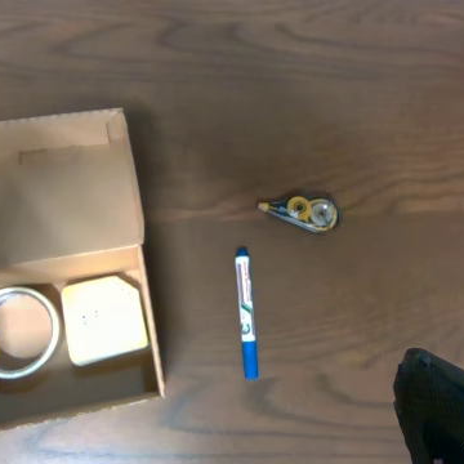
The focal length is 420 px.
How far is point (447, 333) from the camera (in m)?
0.481
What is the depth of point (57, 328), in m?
0.443
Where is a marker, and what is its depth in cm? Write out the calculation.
Position in the image: (241, 257)
Endpoints: (241, 247), (252, 378)
Apparent size = √((252 - 241)² + (378 - 247)²) = 131 px
True size ≈ 14.5 cm
Distance from the camera = focal length × true size / apparent size = 420 × 14.5 / 131 = 46.5 cm
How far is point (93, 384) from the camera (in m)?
0.435
